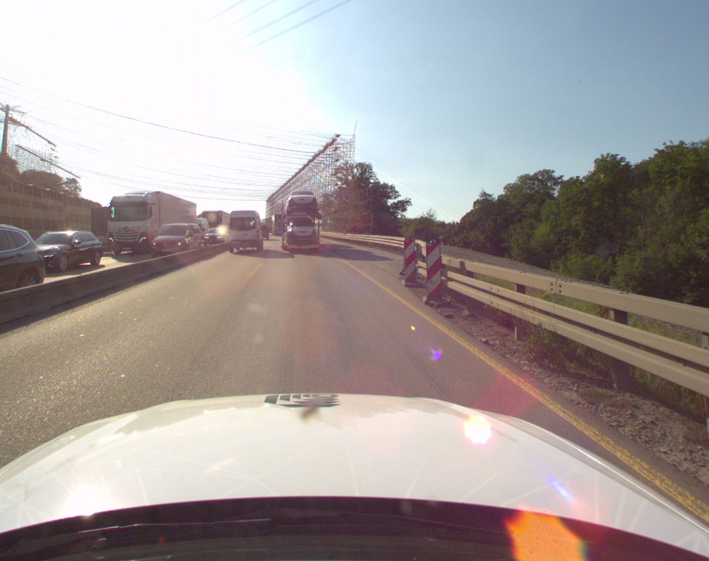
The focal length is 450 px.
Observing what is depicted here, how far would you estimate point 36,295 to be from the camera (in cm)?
786

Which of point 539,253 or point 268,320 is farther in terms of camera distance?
point 539,253

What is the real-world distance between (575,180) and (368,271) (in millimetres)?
73082

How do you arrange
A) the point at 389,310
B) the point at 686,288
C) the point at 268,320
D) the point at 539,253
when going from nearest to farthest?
1. the point at 268,320
2. the point at 389,310
3. the point at 686,288
4. the point at 539,253

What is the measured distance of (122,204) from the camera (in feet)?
82.9

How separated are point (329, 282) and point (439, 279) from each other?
156 inches

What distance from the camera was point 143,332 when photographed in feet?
21.1

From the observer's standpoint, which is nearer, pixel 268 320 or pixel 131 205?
pixel 268 320

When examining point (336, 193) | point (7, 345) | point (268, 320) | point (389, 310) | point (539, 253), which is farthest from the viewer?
point (539, 253)

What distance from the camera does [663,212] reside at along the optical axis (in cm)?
6072

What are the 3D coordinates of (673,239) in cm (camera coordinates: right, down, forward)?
(3487, -483, 5524)

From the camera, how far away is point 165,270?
15751 mm

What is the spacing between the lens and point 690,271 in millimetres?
51423

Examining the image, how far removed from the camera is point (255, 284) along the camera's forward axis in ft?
39.4

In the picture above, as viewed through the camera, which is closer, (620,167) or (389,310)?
(389,310)

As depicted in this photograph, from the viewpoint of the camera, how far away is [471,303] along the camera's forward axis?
371 inches

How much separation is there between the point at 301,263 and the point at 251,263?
235 centimetres

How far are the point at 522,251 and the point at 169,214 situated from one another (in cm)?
6332

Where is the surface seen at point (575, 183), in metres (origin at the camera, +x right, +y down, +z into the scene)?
(35.37, -15.93, 77.76)

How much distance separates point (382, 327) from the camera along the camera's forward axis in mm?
7088

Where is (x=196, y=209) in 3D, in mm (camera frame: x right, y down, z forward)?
(-15239, -6607, 40772)

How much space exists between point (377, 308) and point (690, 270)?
177ft

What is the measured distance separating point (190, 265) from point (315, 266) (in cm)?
540
